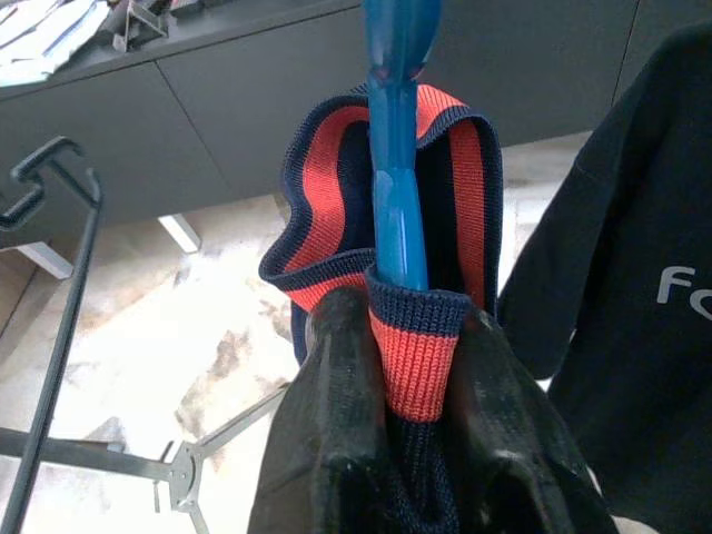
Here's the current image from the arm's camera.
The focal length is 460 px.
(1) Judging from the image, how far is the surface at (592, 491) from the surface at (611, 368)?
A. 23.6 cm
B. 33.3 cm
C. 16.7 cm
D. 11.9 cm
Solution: B. 33.3 cm
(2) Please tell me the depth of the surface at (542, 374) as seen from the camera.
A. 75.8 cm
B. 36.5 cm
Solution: B. 36.5 cm
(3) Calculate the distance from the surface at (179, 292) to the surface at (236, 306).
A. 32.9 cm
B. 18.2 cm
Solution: B. 18.2 cm
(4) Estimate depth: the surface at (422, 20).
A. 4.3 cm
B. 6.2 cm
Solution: B. 6.2 cm
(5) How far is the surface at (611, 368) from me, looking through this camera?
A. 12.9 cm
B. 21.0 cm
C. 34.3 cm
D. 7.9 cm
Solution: C. 34.3 cm
